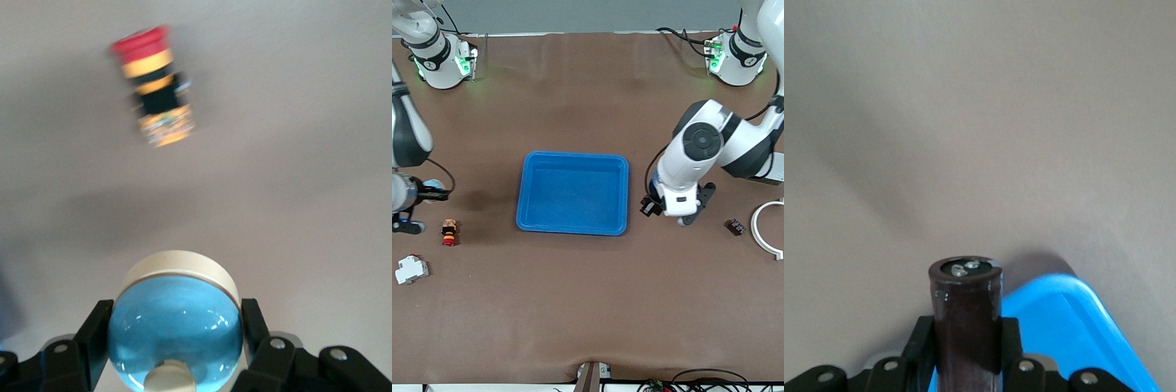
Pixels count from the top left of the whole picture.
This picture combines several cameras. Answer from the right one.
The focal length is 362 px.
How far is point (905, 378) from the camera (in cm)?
11.2
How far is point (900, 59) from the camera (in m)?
0.26
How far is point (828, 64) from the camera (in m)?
0.26
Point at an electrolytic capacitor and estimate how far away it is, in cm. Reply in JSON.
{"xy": [966, 336], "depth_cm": 13.8}
